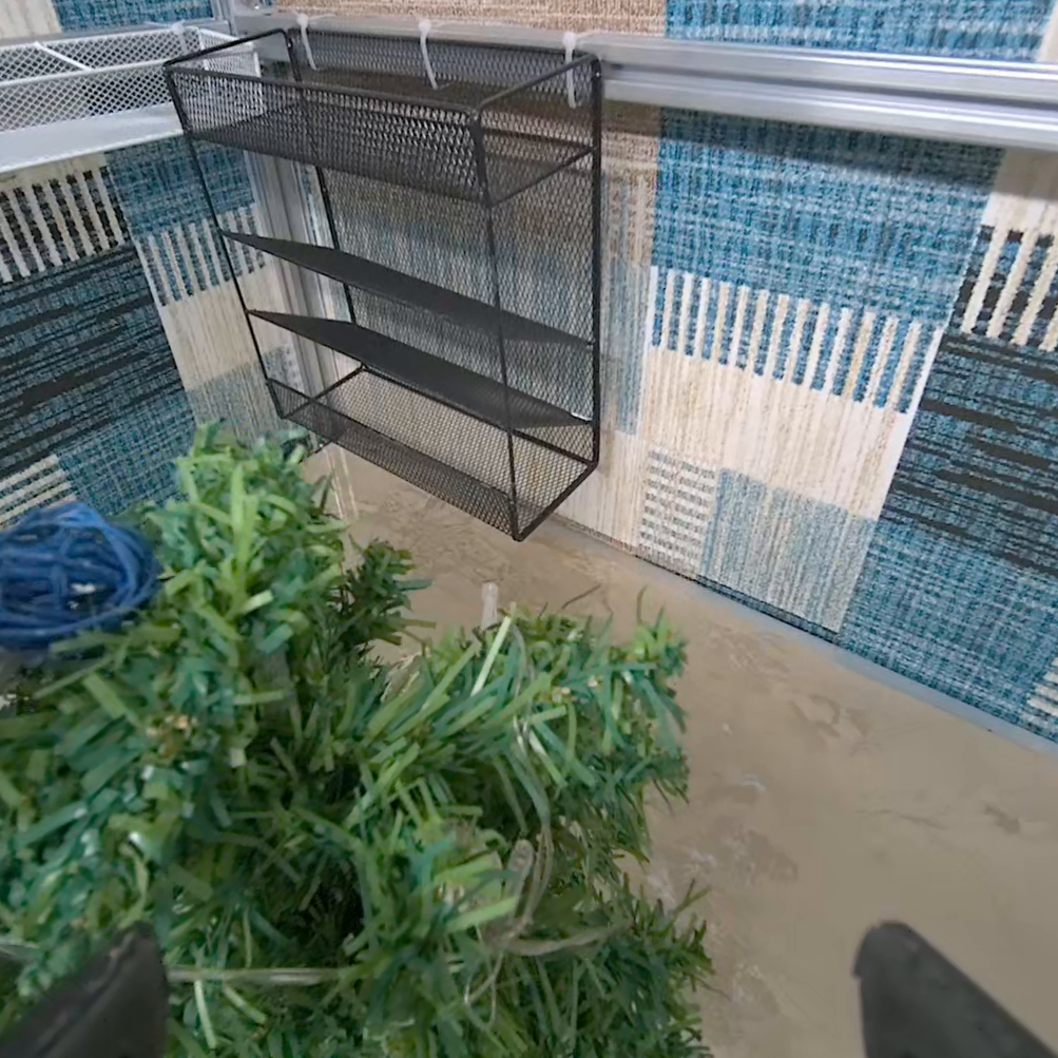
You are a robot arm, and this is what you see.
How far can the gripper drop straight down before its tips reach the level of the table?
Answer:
13.7 in.
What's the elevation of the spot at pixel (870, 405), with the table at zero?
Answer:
7.4 in.
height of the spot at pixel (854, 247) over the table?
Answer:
11.3 in.
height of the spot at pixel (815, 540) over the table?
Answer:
2.7 in.
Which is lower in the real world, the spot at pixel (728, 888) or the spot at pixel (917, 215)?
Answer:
The spot at pixel (728, 888).
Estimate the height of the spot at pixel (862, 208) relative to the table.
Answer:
12.2 in.
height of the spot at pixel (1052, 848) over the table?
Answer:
0.0 in.
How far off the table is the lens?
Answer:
17.6 in.
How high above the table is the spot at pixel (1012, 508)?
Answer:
5.7 in.
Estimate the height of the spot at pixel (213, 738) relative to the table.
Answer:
13.5 in.
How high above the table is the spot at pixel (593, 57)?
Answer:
15.1 in.
